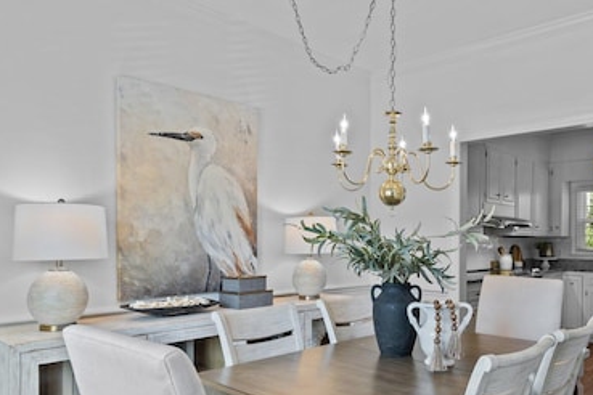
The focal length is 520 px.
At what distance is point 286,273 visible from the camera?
3.85 m

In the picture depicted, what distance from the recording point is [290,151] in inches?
156

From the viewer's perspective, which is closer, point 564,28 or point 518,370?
point 518,370

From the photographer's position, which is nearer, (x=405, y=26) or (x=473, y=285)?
(x=405, y=26)

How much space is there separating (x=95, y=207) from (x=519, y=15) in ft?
8.99

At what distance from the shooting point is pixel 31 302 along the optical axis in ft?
8.18

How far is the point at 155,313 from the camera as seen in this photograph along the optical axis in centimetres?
286

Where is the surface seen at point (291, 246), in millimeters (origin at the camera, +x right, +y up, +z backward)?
(-21, -349, -3689)

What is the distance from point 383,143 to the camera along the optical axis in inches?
178

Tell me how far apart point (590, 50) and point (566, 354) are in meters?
2.29

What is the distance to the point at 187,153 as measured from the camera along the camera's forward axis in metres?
3.37

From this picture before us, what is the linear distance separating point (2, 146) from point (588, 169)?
20.0 feet

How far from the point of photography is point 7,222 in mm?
2739

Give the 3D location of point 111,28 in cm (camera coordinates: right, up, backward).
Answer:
(-98, 91, -315)

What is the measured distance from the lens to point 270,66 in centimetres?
388

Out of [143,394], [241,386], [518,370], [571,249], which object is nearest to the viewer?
[143,394]

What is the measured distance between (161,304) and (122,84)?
124 cm

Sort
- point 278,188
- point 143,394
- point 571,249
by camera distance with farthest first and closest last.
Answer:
point 571,249 → point 278,188 → point 143,394

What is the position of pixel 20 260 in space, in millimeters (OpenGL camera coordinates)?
(-1232, -300, -2592)

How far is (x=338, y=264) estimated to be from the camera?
417 centimetres

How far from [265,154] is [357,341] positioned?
1694 mm

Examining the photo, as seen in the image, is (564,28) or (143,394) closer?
(143,394)

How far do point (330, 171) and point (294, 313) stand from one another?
6.16 ft
